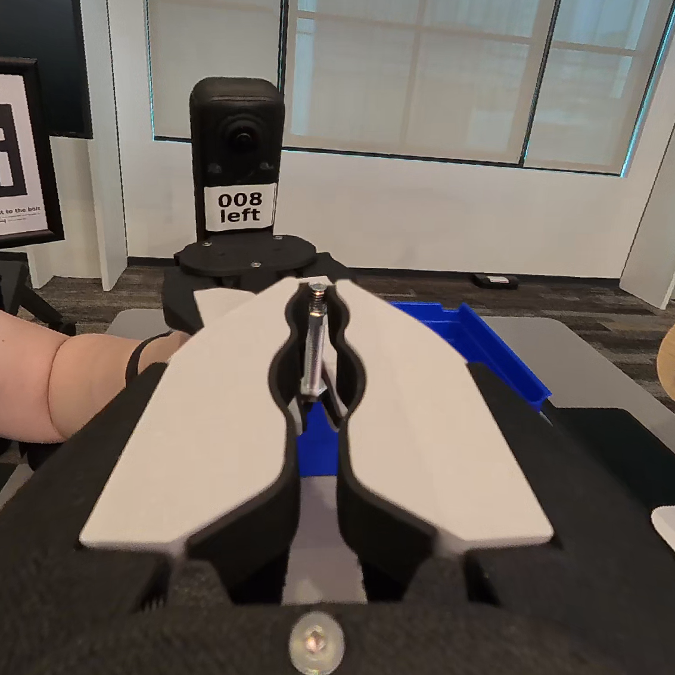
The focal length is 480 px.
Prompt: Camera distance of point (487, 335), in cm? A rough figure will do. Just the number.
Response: 58

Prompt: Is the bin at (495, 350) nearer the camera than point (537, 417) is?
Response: Nope.

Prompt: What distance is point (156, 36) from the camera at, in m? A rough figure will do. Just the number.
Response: 2.44

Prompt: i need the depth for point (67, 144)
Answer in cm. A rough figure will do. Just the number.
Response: 235

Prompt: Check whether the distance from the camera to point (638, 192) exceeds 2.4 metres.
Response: Yep.

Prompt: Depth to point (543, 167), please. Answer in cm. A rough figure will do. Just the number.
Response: 309

